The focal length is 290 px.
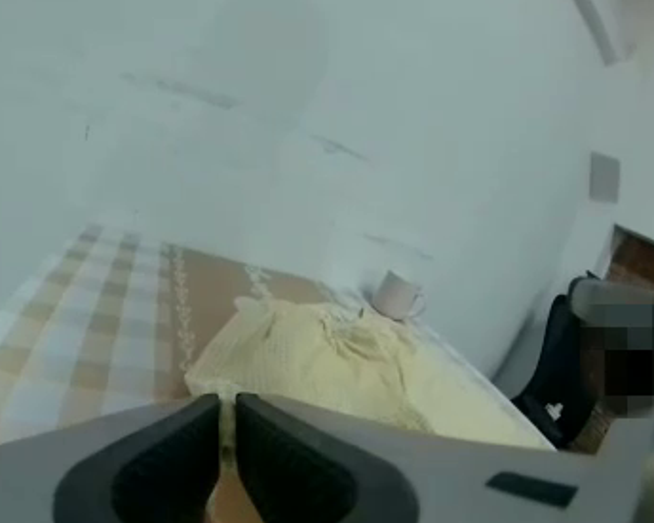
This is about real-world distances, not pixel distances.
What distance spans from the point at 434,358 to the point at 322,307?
0.800ft

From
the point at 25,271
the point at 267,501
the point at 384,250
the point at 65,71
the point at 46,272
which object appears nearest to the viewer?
the point at 267,501

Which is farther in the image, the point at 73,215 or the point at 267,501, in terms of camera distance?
the point at 73,215

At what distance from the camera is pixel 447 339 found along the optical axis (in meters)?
1.053

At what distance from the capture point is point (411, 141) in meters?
0.653

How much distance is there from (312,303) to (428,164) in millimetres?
441

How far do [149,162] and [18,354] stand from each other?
384 millimetres

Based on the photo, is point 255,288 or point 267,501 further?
point 255,288

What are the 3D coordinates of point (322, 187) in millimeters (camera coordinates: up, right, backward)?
(151, -6, -590)

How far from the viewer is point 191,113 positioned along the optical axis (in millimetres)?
418

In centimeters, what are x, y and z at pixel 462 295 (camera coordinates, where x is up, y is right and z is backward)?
(-11.0, 45.3, -98.4)

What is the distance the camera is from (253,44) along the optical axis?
16.66 inches

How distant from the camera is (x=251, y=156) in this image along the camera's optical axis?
0.498m

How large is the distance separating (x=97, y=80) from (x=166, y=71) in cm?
11.9

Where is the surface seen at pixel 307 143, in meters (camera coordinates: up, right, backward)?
(0.227, -0.030, -0.540)

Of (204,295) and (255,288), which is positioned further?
(255,288)

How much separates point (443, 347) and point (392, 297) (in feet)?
0.531

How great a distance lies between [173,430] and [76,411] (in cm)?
15.4

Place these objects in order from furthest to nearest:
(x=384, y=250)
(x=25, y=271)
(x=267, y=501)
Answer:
1. (x=384, y=250)
2. (x=25, y=271)
3. (x=267, y=501)

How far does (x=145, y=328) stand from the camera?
254 millimetres

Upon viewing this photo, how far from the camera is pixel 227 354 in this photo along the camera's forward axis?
287 mm

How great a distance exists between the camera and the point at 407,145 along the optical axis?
65.2cm

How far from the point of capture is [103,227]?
0.407 meters
